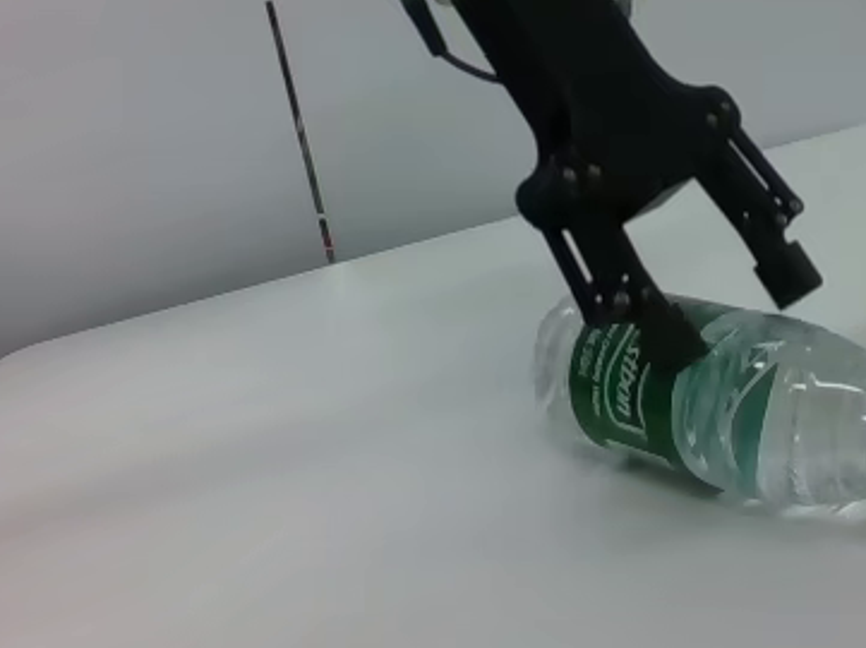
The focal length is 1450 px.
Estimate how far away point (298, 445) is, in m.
0.60
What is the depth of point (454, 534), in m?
0.50
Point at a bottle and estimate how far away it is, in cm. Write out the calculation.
Pixel: (788, 416)
Opposite edges: (742, 495), (794, 321)
Size in the image = √((794 − 742)² + (495 − 321)²) = 182 px
True size ≈ 5.9 cm
Depth = focal length × true size ÷ size in the image = 1450 × 5.9 ÷ 182 = 47.0 cm
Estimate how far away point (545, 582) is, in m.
0.46
